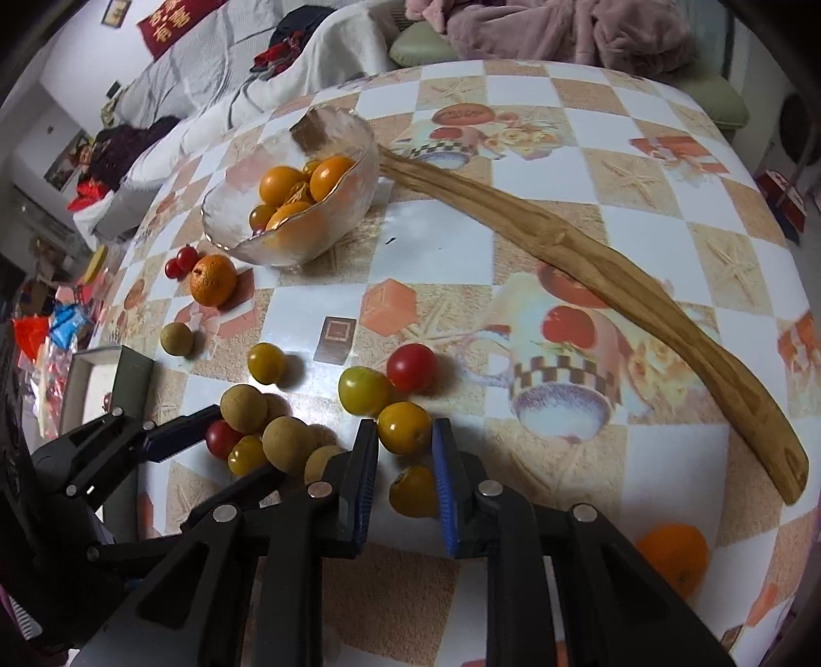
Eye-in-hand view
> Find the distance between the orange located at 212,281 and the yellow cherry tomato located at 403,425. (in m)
0.157m
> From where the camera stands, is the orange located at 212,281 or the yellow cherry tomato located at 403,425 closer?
the yellow cherry tomato
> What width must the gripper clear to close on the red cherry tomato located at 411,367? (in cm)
2.0cm
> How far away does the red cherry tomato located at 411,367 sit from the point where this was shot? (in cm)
12.5cm
